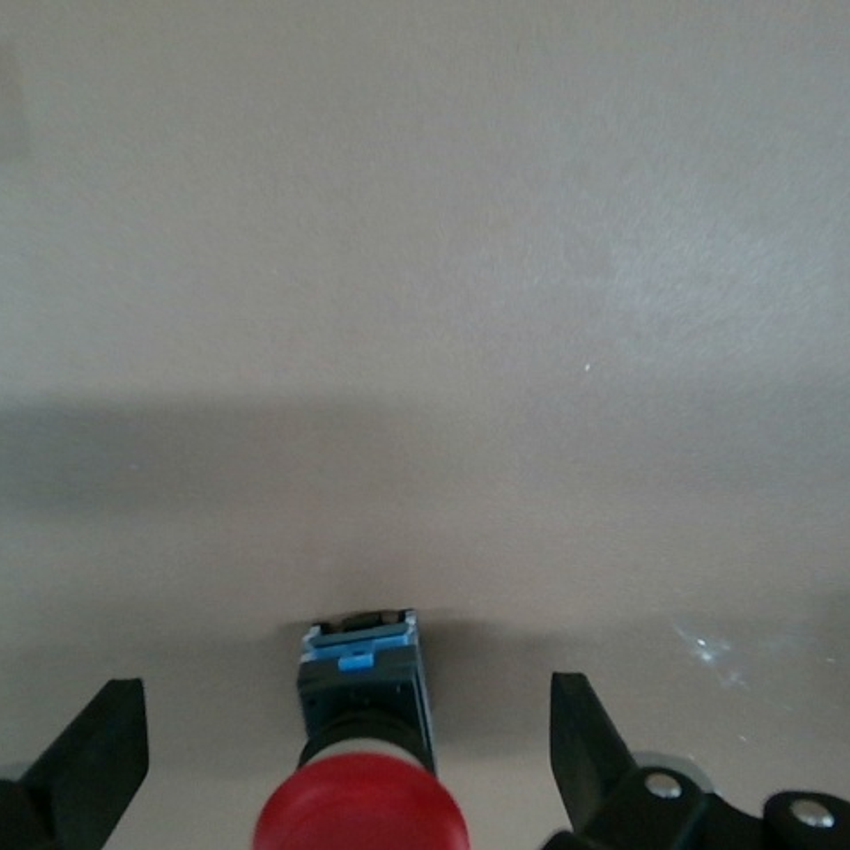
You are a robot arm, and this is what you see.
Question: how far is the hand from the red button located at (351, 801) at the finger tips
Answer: 0.048 m.

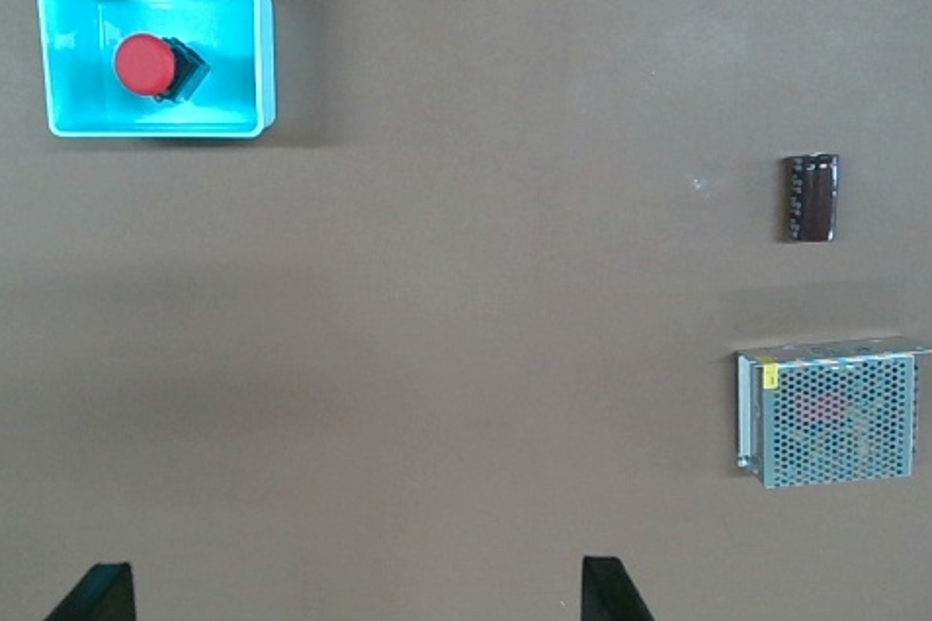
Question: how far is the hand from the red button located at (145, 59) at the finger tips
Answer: 0.410 m.

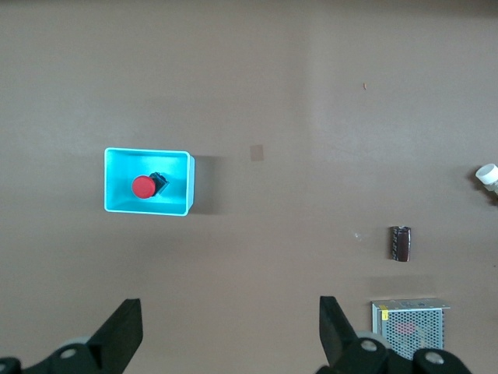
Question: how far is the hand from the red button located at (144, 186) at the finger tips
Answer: 0.376 m.

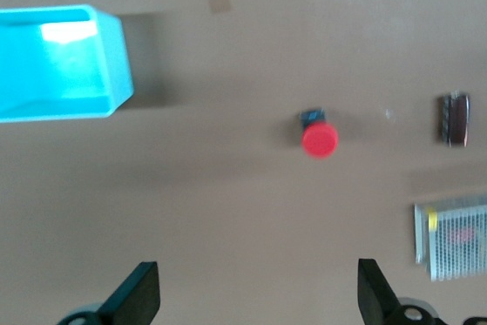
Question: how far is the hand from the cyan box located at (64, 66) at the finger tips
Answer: 0.377 m.

